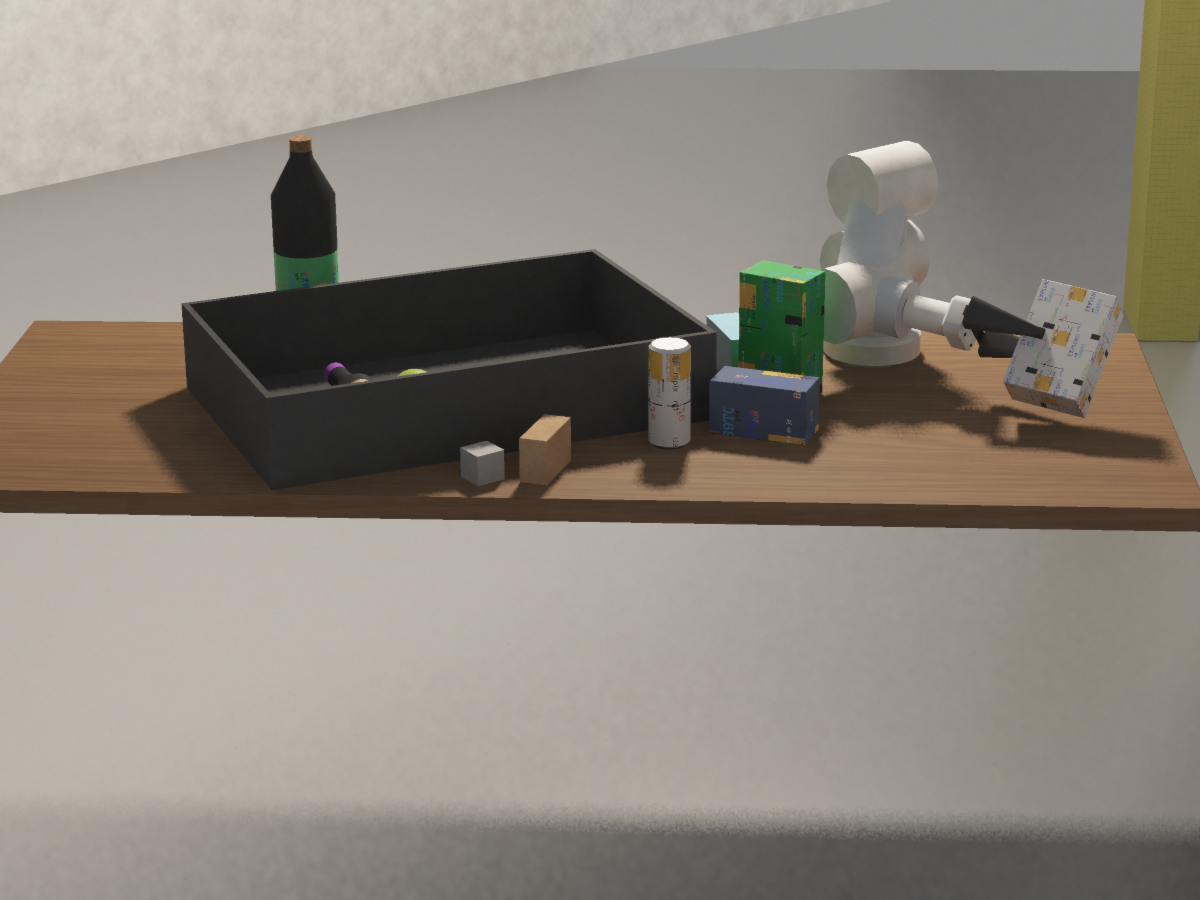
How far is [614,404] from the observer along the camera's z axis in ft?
11.021

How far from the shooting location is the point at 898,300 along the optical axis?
3455 mm

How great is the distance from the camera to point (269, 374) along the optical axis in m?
3.584

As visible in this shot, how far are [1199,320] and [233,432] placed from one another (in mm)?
2822

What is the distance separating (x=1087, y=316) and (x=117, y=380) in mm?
1301

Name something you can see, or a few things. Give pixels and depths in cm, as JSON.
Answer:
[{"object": "block", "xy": [482, 463], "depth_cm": 321.0}]

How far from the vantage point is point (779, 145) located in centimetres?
711.1

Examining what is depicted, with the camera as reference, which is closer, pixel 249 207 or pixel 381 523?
pixel 381 523

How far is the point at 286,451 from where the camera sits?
3200mm

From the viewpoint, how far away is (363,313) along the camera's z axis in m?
3.609

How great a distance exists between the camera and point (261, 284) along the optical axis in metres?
5.992

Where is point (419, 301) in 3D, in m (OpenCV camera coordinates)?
(-0.250, -0.205, 3.636)

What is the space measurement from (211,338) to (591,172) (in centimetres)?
356.8

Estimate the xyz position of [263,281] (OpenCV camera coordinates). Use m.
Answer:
(-0.769, -0.385, 6.013)

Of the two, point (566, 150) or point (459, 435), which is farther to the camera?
point (566, 150)

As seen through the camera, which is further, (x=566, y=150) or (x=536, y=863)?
(x=566, y=150)

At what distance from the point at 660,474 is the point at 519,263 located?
21.65 inches

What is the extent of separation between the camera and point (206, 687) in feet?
13.399
